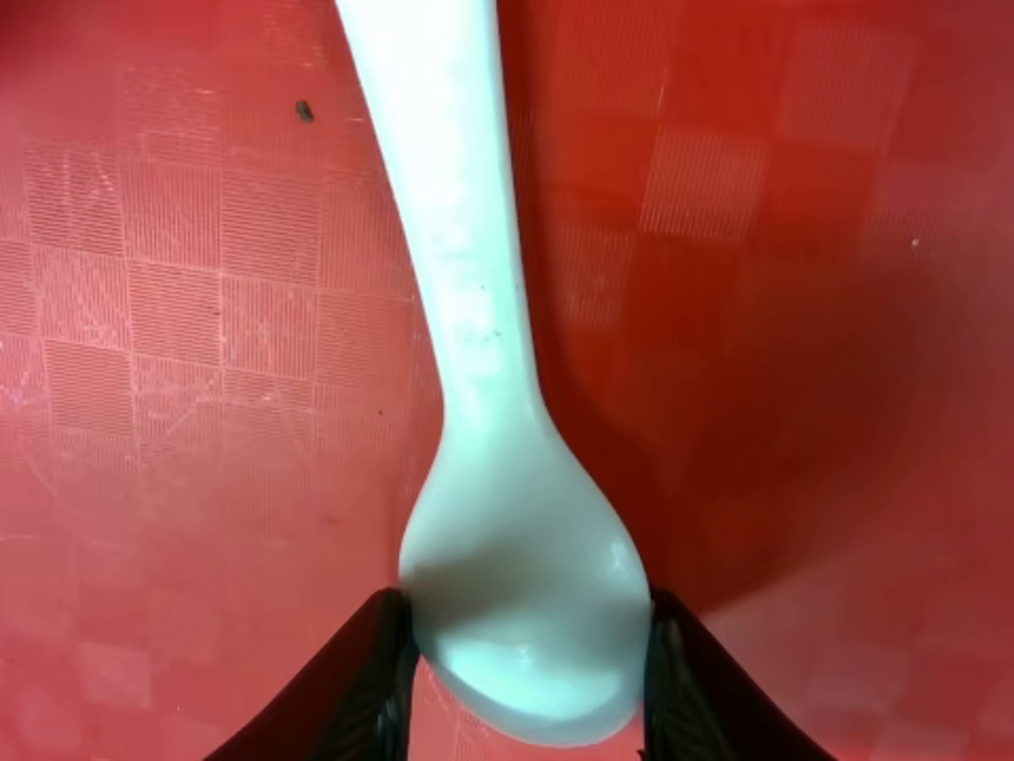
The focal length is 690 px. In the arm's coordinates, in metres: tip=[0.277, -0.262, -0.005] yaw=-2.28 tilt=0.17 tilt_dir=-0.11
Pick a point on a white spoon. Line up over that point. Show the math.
White spoon: at (522, 580)
Spot straight below the gripper: (524, 625)
Offset right in the picture ~ 0.000 m
Offset up in the picture ~ 0.011 m
Picture right, in the arm's axes = (cos(yaw), sin(yaw)) = (cos(-2.28), sin(-2.28)) = (-0.651, -0.759)
Picture up, in the arm's axes = (-sin(yaw), cos(yaw)) = (0.759, -0.651)
Move = offset right * picture right + offset up * picture up = 0.000 * (-0.651, -0.759) + 0.011 * (0.759, -0.651) = (0.008, -0.007) m
Goal = tip + move = (0.277, -0.262) + (0.008, -0.007) = (0.285, -0.269) m
Length of the move = sqrt(0.008**2 + (-0.007)**2) = 0.011 m
Lined up before the move (within 0.02 m)? 0.011 < 0.02, so yes
